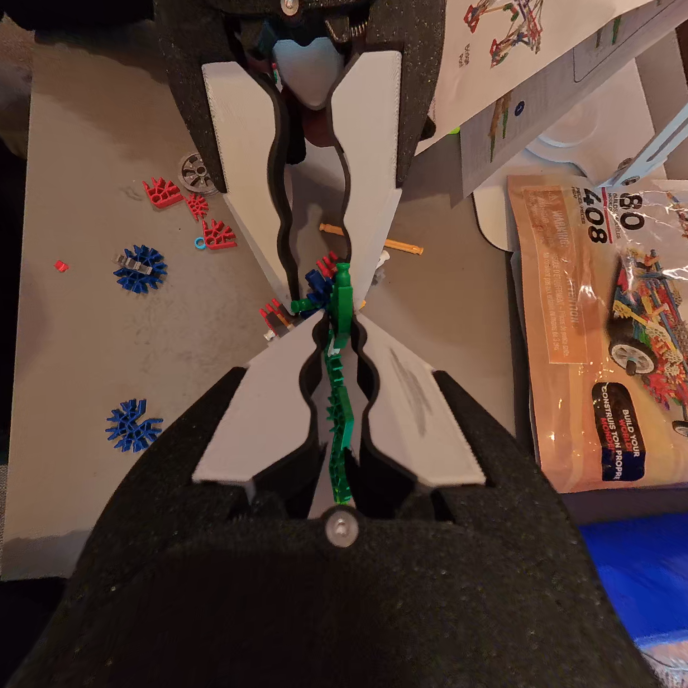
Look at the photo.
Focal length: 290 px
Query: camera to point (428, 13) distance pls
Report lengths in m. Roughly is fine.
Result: about 0.09 metres
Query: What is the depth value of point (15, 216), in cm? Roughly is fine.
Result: about 27 centimetres
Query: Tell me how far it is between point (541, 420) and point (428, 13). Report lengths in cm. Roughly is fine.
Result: about 23 centimetres
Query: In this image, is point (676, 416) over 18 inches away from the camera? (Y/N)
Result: N
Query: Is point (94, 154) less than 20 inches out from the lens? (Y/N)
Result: Y
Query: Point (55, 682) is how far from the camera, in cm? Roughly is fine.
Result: about 4 centimetres
